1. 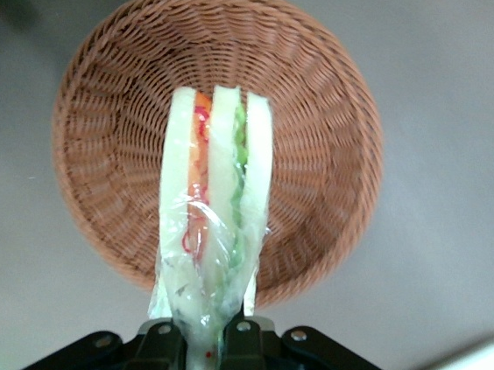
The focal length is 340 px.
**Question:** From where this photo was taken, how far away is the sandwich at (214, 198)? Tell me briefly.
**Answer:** Roughly 5.2 inches from the viewpoint.

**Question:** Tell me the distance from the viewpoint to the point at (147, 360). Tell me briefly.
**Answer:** 3.6 inches from the camera.

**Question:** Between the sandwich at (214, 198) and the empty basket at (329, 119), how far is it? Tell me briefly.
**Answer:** Around 8.3 inches.

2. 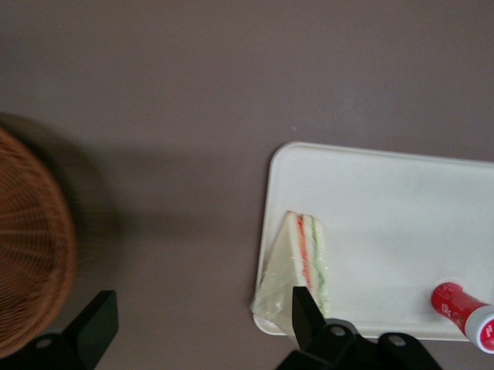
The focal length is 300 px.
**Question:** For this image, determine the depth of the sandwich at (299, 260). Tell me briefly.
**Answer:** About 13.7 inches from the camera.

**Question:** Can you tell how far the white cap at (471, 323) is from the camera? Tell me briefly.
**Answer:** 14.2 inches, roughly.

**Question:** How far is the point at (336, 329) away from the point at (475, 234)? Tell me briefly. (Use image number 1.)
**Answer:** Around 7.4 inches.

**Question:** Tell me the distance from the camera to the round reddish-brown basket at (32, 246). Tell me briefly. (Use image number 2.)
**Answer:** Maybe 14.1 inches.

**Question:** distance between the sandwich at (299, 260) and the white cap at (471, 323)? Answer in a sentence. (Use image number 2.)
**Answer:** The distance is about 8.9 inches.

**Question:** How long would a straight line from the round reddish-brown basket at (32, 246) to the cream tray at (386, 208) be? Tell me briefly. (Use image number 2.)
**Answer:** ~17.7 inches

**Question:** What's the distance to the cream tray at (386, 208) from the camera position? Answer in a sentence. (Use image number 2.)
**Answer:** That's 15.8 inches.

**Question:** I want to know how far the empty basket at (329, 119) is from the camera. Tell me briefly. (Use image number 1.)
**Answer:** Estimated at 12.2 inches.

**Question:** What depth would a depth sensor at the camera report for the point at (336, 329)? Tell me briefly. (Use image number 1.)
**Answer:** Around 15.9 inches.

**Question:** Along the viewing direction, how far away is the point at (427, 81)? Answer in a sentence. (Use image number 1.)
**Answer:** The depth is 12.2 inches.

